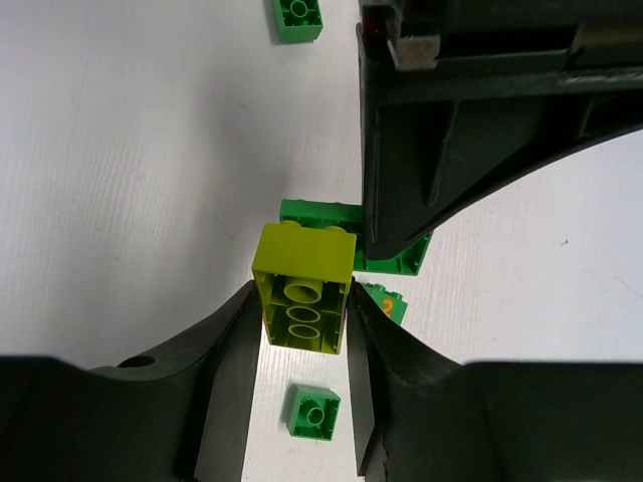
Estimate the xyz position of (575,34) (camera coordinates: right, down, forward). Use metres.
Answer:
(0.056, -0.047, 0.087)

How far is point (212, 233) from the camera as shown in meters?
0.291

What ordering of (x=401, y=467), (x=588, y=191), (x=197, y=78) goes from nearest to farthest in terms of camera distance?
(x=401, y=467)
(x=197, y=78)
(x=588, y=191)

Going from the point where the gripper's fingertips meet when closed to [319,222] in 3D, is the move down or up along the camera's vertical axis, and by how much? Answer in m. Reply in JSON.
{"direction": "up", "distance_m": 0.026}

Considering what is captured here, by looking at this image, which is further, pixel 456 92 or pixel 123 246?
pixel 123 246

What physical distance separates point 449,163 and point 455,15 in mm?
50

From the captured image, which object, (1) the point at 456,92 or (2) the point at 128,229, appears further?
(2) the point at 128,229

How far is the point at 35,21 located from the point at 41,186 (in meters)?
0.111

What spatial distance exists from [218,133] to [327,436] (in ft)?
0.785

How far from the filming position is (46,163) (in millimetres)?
261

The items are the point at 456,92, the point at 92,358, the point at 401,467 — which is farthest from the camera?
the point at 92,358

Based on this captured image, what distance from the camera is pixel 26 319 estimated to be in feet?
0.835

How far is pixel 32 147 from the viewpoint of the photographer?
25.9cm

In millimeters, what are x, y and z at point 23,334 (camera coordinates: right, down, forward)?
(-195, 57, 254)

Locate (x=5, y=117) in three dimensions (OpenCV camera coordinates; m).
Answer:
(-0.208, -0.085, 0.255)

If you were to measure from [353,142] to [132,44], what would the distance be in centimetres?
17.8

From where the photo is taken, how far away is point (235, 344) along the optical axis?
9.7 cm

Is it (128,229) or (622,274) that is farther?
(622,274)

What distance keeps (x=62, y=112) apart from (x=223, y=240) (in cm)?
13.8

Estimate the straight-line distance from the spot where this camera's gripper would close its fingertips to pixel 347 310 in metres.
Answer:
0.018

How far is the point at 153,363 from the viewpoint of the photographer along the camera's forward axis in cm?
7.3

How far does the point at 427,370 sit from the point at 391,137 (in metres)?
0.069

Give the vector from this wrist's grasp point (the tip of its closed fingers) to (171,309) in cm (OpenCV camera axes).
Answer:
(-10.1, 2.8, 13.1)

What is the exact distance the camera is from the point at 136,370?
6.7 centimetres

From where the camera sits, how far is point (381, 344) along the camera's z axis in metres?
0.087

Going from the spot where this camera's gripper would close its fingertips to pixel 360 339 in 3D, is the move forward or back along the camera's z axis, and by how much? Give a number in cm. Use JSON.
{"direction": "back", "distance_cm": 4.8}

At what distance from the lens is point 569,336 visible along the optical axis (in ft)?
1.263
